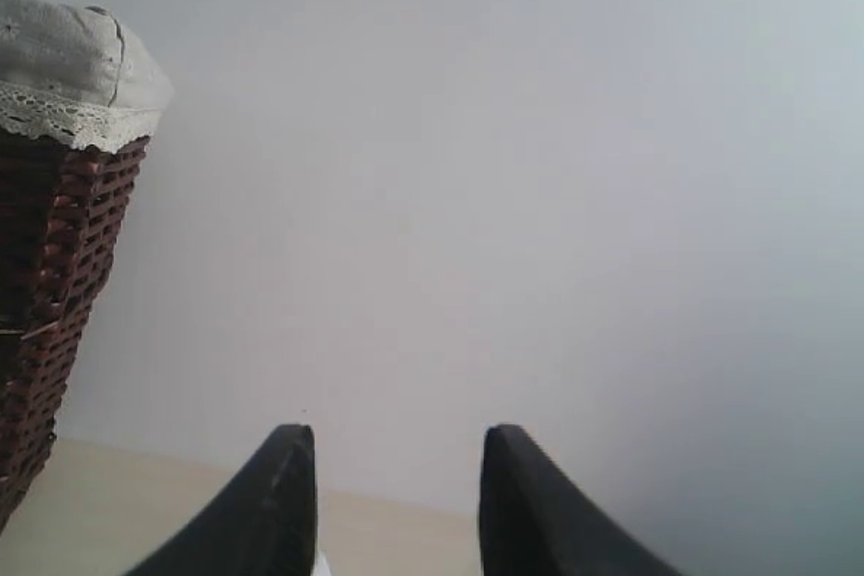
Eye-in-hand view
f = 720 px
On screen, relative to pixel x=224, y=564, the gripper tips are higher.
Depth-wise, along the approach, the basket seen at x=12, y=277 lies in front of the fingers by 0.27 m.
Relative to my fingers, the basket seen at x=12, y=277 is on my left.
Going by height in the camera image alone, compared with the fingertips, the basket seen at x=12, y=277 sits higher.
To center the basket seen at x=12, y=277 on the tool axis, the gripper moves 0.21 m left and 0.07 m down.
